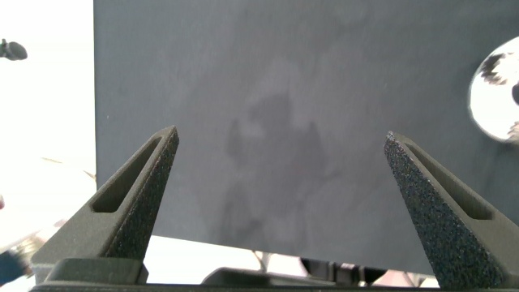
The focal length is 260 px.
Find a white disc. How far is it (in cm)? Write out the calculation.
Position in the image: (495, 97)
Edges: (493, 50), (493, 138)
Size in the image = 138 − 50 = 88 px
True size ≈ 11.5 cm
Depth = focal length × true size ÷ size in the image = 260 × 11.5 ÷ 88 = 34.0 cm
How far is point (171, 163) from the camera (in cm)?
11.5
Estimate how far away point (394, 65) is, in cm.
35.0
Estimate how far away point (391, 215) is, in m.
0.390
